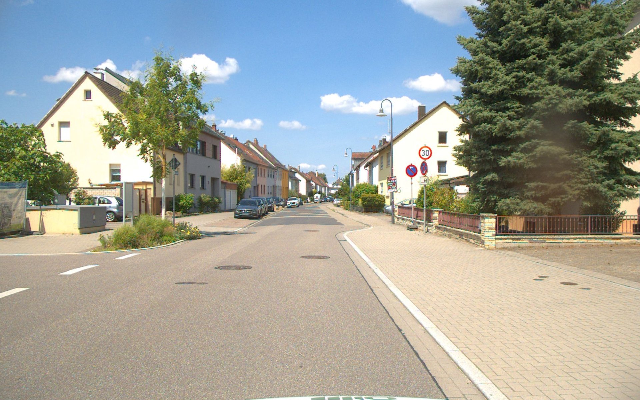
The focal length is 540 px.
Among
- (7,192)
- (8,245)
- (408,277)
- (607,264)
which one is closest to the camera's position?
(408,277)

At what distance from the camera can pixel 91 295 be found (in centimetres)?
881

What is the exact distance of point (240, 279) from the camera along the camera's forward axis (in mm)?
10237

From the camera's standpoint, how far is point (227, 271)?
11.3m

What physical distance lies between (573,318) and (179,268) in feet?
26.7

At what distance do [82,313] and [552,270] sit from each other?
8.69 meters

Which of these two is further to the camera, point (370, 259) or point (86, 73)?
point (86, 73)

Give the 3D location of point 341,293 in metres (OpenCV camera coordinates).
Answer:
(0.28, 1.53, 8.93)

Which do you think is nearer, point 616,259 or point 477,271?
point 477,271

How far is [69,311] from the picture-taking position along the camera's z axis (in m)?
7.45

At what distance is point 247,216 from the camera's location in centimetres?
4068

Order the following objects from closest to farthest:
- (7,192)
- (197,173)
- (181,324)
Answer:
(181,324), (7,192), (197,173)

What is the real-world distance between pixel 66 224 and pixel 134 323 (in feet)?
55.2

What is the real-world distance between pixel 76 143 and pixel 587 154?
34967mm

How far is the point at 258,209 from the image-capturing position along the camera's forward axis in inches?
1623

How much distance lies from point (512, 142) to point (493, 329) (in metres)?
11.8

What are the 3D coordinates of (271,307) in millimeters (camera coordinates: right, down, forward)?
(-776, 1516, 7737)

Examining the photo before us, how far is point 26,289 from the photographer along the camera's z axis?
942 cm

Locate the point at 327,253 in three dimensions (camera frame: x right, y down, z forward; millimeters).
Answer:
(62, 1540, 15438)

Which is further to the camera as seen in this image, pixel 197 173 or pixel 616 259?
pixel 197 173

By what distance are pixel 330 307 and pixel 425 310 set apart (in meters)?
1.34

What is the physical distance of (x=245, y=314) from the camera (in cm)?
726

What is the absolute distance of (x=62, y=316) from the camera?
717cm
